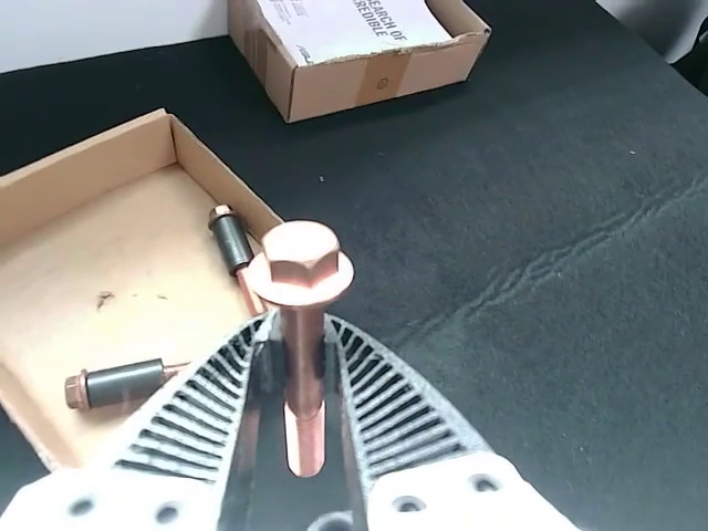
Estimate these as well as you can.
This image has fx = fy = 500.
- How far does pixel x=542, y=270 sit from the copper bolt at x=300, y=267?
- 30.7 cm
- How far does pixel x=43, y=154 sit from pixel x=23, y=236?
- 6.6 cm
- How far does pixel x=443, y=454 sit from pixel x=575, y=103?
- 50.4 cm
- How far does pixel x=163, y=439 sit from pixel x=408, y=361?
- 22.5 cm
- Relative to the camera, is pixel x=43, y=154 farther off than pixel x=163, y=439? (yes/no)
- yes
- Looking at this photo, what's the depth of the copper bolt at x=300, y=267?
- 10.1 cm
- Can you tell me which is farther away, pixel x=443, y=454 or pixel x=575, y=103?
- pixel x=575, y=103
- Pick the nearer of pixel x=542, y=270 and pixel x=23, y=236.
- pixel x=23, y=236
